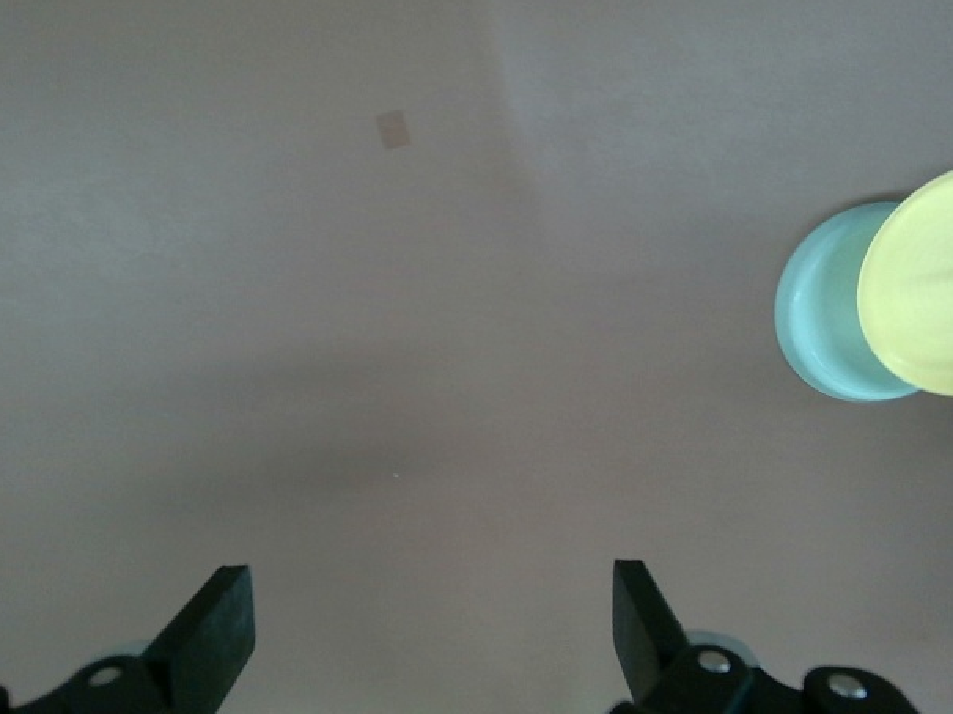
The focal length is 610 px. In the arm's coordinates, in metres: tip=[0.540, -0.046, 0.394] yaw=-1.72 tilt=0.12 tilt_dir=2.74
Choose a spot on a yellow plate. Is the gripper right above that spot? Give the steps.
Yellow plate: at (928, 283)
Where the gripper would land: (476, 320)
Gap right in the picture ≈ 0.304 m
Gap up in the picture ≈ 0.046 m
Picture right, in the arm's axes = (cos(yaw), sin(yaw)) = (cos(-1.72), sin(-1.72)) = (-0.149, -0.989)
Picture up, in the arm's axes = (-sin(yaw), cos(yaw)) = (0.989, -0.149)
Move = gap right × picture right + gap up × picture up = 0.304 × (-0.149, -0.989) + 0.046 × (0.989, -0.149) = (0.000, -0.308) m
Target = tip + move = (0.540, -0.046) + (0.000, -0.308) = (0.540, -0.354) m
Distance to move = √(0.000² + (-0.308)²) = 0.308 m
Lined up (within 0.02 m)? 0.308 ≥ 0.02, so no
